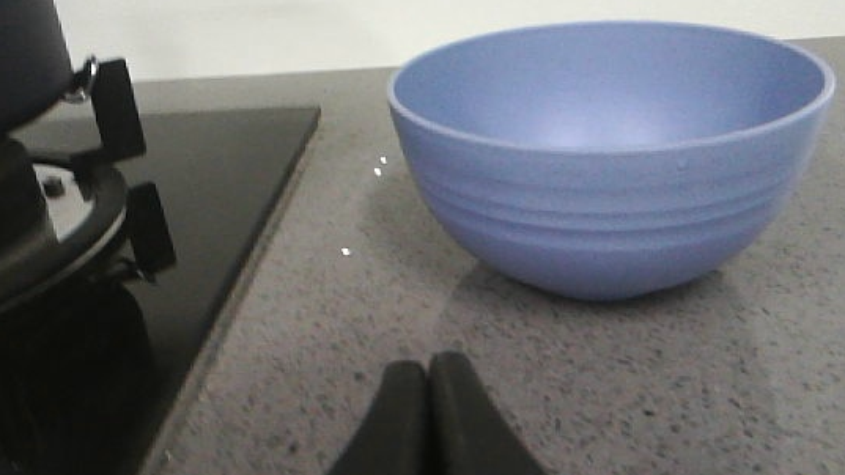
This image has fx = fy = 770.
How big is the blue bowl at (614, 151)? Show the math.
Physical size ≈ 12.3 cm
Opposite edges: (406, 161), (808, 161)
Apparent size = 808 - 406 = 402 px
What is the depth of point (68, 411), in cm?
23.4
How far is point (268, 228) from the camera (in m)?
0.348
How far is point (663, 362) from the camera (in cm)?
24.0
